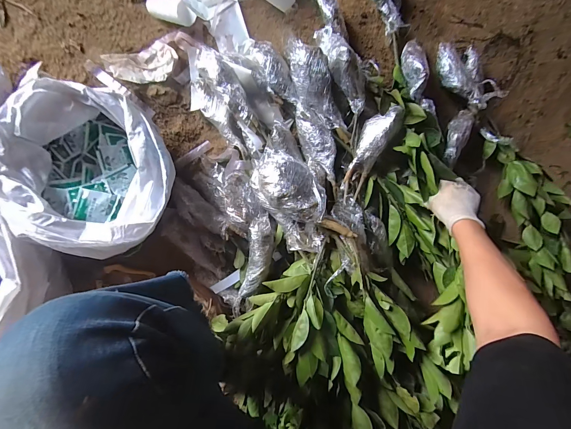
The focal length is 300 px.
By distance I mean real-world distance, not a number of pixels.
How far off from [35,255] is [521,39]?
1171 millimetres

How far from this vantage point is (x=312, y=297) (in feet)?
1.873

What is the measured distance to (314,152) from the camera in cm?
64.4

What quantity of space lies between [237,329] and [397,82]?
619 millimetres

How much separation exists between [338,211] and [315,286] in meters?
0.156

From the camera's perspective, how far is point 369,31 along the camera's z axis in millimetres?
714

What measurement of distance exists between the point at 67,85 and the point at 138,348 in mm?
498

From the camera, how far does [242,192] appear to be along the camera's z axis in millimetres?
615

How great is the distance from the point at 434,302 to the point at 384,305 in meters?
0.096

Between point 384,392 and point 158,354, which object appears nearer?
point 158,354

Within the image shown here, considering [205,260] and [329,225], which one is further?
[205,260]

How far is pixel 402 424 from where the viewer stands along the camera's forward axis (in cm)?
60.2

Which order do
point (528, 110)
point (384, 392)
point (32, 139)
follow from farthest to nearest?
1. point (528, 110)
2. point (384, 392)
3. point (32, 139)

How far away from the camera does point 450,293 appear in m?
0.549

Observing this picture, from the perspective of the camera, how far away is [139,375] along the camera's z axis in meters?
0.248

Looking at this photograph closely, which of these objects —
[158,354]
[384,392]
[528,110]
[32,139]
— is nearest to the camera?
[158,354]

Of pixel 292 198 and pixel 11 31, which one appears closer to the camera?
pixel 292 198

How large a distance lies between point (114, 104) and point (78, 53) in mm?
199

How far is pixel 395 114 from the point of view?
1.951ft

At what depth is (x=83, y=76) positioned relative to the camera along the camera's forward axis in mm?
638

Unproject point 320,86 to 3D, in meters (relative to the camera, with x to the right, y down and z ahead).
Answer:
(0.074, -0.266, 0.617)

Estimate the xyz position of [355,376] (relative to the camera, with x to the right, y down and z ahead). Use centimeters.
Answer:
(12.7, 29.5, 54.1)

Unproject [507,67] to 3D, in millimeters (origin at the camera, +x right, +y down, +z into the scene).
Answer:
(562, -371, 752)
